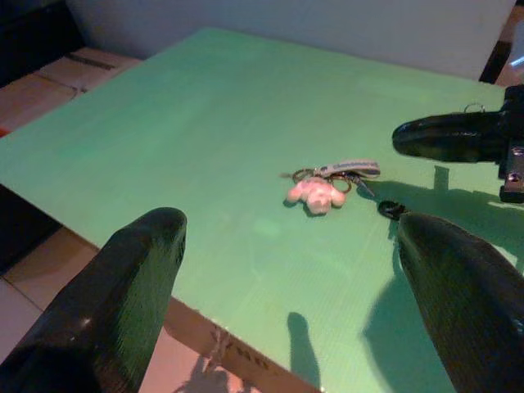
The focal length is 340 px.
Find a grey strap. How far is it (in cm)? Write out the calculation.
Position in the image: (354, 167)
Edges: (317, 168), (379, 168)
Span in pixels = 379 - 317 = 62 px
Real span ≈ 6.1 cm
Depth = focal length × real span / span in pixels = 340 × 6.1 / 62 = 33.5 cm
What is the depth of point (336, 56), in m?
0.518
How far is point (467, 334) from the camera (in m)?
0.069
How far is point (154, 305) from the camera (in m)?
0.077
